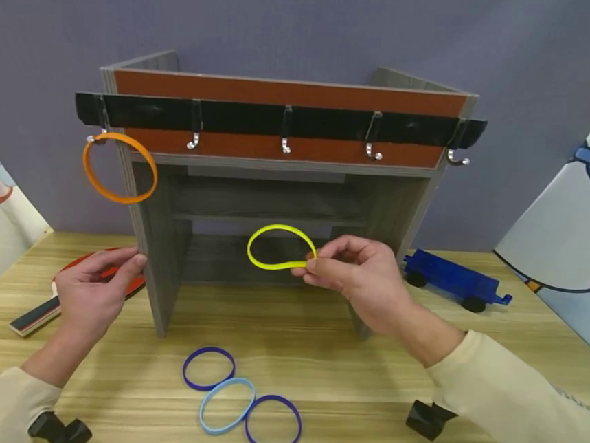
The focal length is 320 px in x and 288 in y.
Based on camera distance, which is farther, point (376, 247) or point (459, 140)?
point (376, 247)

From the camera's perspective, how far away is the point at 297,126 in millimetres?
293

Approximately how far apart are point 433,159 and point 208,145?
0.722 feet

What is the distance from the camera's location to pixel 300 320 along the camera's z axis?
1.736 ft

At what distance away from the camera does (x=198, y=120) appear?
0.273 m

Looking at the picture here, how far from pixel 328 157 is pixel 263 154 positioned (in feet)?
0.208

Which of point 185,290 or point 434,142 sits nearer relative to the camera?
point 434,142

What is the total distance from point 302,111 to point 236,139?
65mm

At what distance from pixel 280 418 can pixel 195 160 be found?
35.4 centimetres

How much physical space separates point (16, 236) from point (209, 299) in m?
0.409

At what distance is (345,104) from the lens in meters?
0.280

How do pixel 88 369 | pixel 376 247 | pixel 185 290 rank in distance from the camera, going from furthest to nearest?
pixel 185 290, pixel 88 369, pixel 376 247

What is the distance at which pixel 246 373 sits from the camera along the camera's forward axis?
0.435m

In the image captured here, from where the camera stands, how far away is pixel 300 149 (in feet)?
1.009

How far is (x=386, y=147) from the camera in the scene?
1.028 feet

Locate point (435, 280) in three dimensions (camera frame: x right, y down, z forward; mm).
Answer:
(267, 124, 640)

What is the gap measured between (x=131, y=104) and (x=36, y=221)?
53.7 centimetres

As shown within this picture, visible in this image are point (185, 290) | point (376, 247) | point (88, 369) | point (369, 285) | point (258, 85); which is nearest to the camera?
point (258, 85)

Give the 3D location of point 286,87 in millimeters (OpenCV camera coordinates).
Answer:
(-7, -125, 268)

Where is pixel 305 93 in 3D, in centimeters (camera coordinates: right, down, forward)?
(0.9, -12.0, 27.1)

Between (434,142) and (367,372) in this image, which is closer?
(434,142)

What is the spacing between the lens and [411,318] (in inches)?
11.82

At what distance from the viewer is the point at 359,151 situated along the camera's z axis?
0.317 metres
